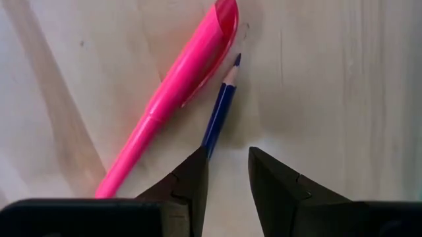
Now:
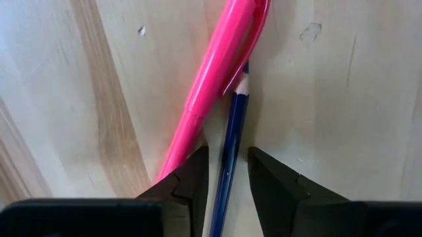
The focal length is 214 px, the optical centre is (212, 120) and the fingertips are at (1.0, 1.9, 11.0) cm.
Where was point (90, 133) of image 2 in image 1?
[47, 145]
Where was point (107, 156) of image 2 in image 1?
[67, 165]
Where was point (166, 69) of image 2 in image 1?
[110, 74]
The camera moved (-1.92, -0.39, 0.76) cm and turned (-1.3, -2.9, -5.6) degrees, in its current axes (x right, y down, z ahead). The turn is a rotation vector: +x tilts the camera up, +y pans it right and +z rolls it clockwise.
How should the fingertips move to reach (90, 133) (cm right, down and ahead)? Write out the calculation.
Match in image 1: (47, 145)
Lens distortion: small
Corrected for the turn = (47, 145) rotated by (1.3, 2.9, 5.6) degrees = (63, 124)
Shift in x = 63 - 90 = -27 px
Pixels from centre = 63 - 212 = -149 px
Depth = (focal length * move right - pixels from centre * move ahead) / shift = (214 * (-1.92) - (-149) * 0.76) / (-27) = (-410.88 - (-113.24)) / (-27) = -297.64 / (-27) = 11.0 cm
Right of the camera = (x - centre x) * depth / focal length = (90 - 212) * 11.0 / 214 = -6.3 cm
Down from the camera = (y - centre y) * depth / focal length = (133 - 120) * 11.0 / 214 = 0.7 cm
From the fingertips = (right, down, depth) - fingertips = (-6.3, 0.7, 11.0) - (1.0, 1.9, 11.0) = (-7.3, -1.2, 0.0) cm
Between the fingers? no
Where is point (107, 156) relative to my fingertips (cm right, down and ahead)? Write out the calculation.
Match in image 1: (67, 165)
Lens distortion: small
Corrected for the turn = (67, 165) rotated by (1.3, 2.9, 5.6) degrees = (79, 145)
Shift in x = 79 - 107 = -28 px
Pixels from centre = 79 - 212 = -133 px
Depth = (focal length * move right - pixels from centre * move ahead) / shift = (214 * (-1.92) - (-133) * 0.76) / (-28) = (-410.88 - (-101.08)) / (-28) = -309.8 / (-28) = 11.1 cm
Right of the camera = (x - centre x) * depth / focal length = (107 - 212) * 11.1 / 214 = -5.4 cm
Down from the camera = (y - centre y) * depth / focal length = (156 - 120) * 11.1 / 214 = 1.9 cm
From the fingertips = (right, down, depth) - fingertips = (-5.4, 1.9, 11.1) - (1.0, 1.9, 11.0) = (-6.4, 0.0, 0.1) cm
Between the fingers? no
